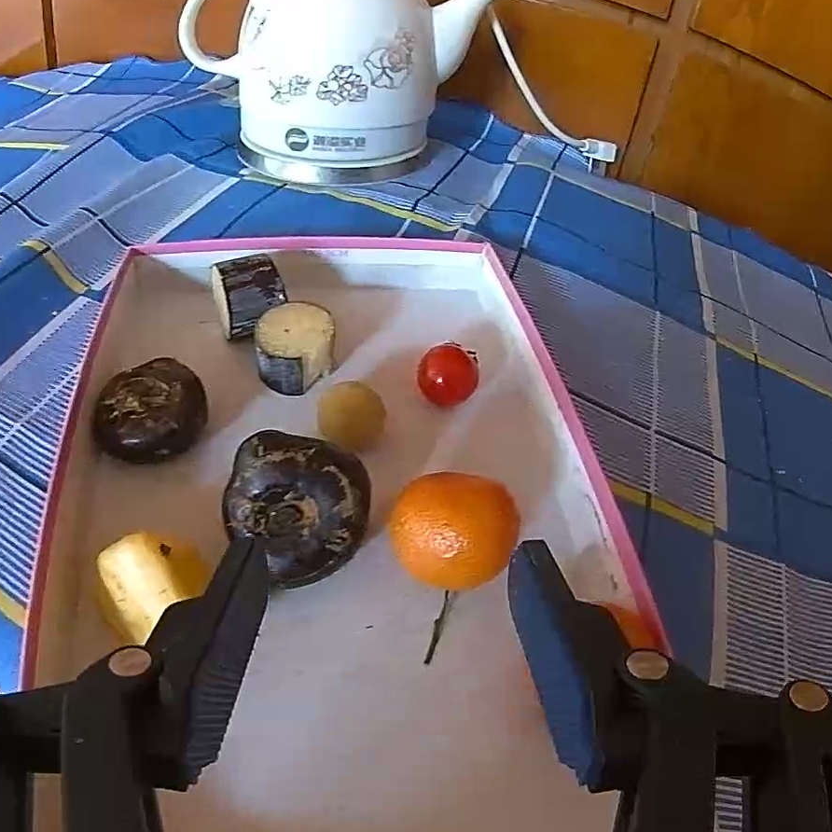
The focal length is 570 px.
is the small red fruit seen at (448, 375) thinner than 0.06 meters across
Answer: yes
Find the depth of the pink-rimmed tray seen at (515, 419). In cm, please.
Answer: approx. 24.3 centimeters
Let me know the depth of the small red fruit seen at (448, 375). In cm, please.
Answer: approx. 23.2 centimeters
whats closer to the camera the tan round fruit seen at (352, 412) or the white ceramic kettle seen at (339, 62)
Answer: the tan round fruit
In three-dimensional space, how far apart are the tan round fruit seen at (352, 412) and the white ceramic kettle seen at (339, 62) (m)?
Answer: approx. 0.249 meters
